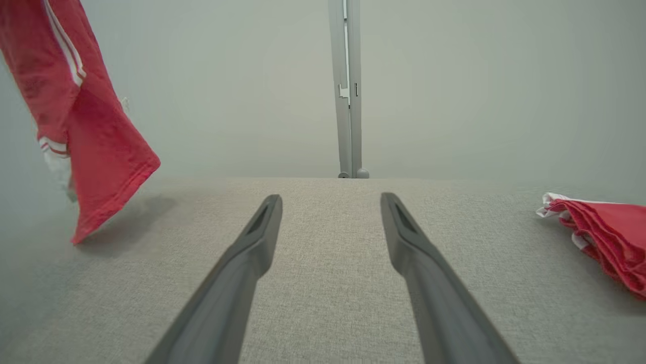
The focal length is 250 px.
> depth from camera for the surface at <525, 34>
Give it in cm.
about 55.3 centimetres
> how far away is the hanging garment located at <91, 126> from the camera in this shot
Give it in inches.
about 12.3 inches
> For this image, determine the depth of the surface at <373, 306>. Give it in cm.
about 22.5 centimetres
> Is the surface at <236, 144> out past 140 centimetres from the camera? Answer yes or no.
no
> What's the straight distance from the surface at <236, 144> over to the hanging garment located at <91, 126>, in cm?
about 52.8 centimetres
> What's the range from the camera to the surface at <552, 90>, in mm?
about 589 millimetres
